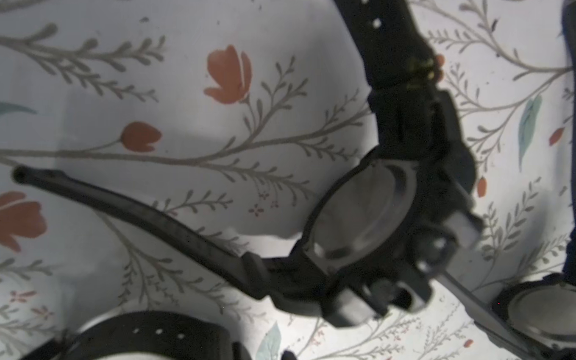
Measured from the camera, the surface at (481, 198) is six inches away.
The surface at (109, 238) is at a depth of three inches.
The distance from the camera to the surface at (374, 76) is four inches.
From the viewpoint of this photo, the surface at (174, 85) is three inches away.
The surface at (202, 185) has a depth from the camera of four inches.
